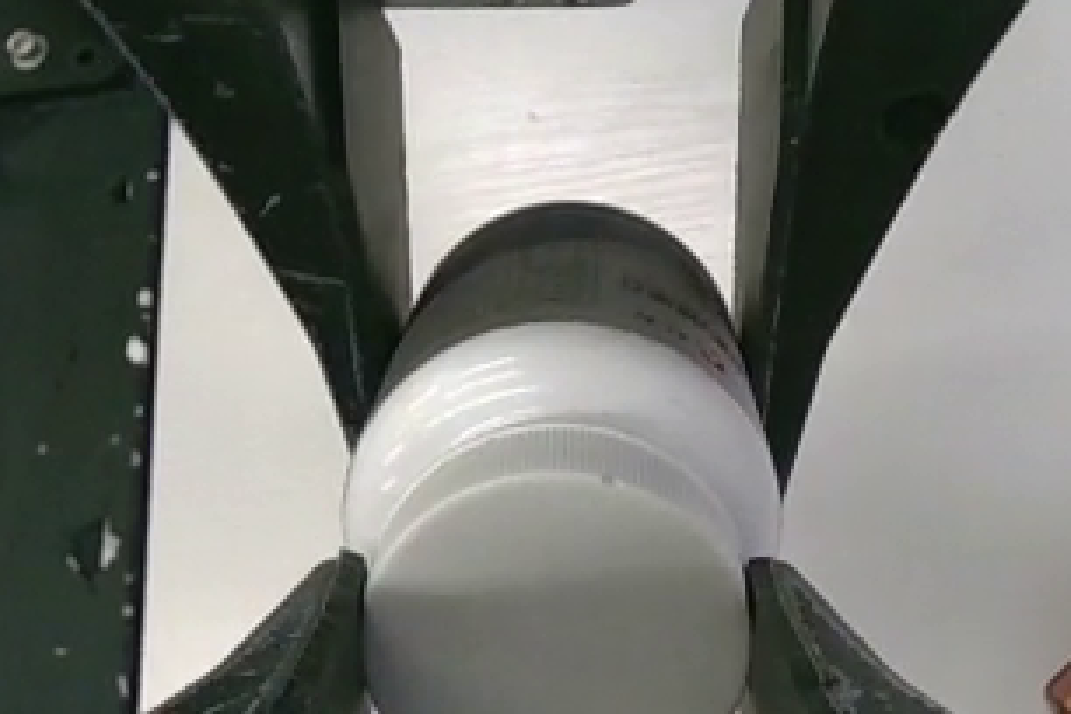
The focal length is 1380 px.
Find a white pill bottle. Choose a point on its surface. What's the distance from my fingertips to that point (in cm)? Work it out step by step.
Where the fingertips would meet: at (567, 597), depth ~ 14.9 cm
White pill bottle: at (558, 484), depth ~ 13.6 cm
Forward = object depth - fingertip depth = 13.6 - 14.9 = -1.3 cm
Right of the fingertips ~ -0.1 cm
Down from the fingertips ~ -1.3 cm
Total distance = sqrt(forward**2 + right**2 + down**2) = sqrt((-1.3)**2 + (-0.1)**2 + (-1.3)**2) = 1.8 cm
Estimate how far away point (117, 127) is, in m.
0.47
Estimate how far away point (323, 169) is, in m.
0.16
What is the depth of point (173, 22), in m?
0.14
